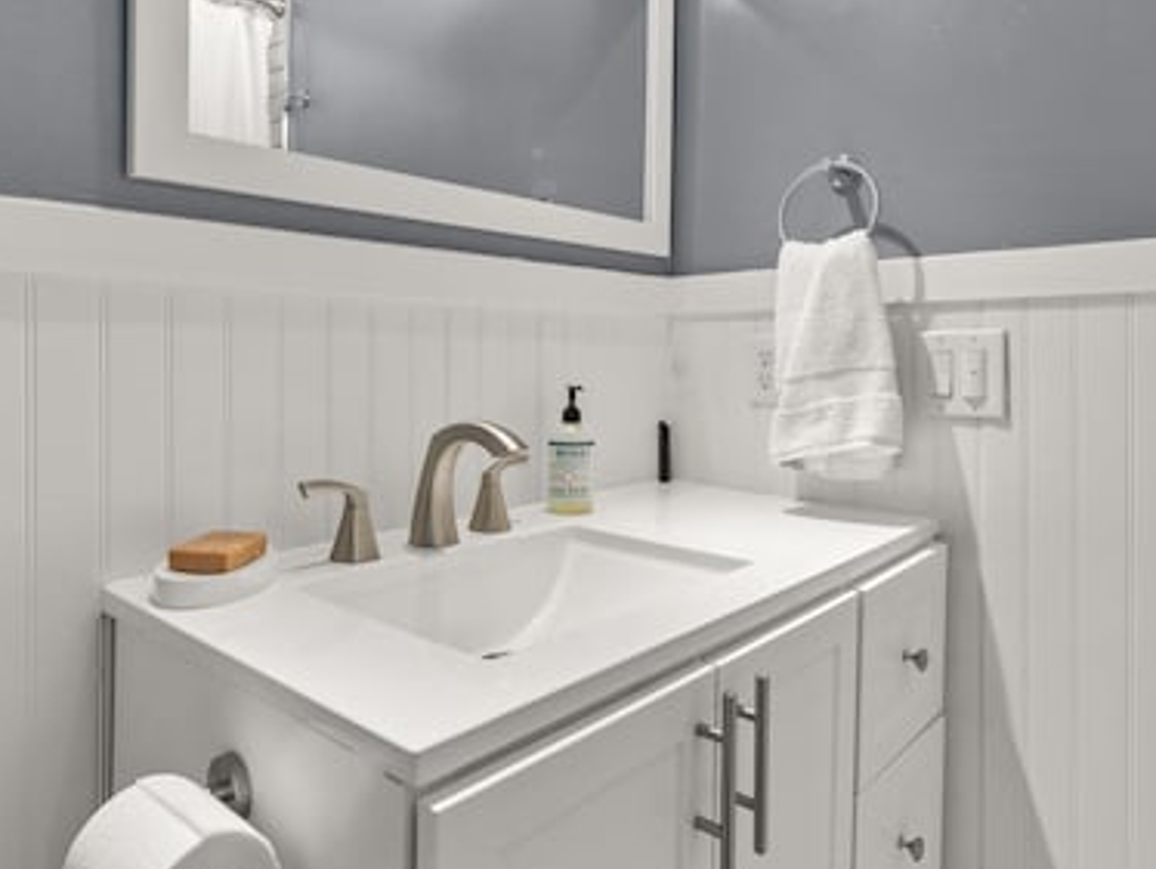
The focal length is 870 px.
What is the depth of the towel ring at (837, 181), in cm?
129.5
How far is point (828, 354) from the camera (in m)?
1.197
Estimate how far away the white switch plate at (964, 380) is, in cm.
118.2
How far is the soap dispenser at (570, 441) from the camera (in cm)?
122.1
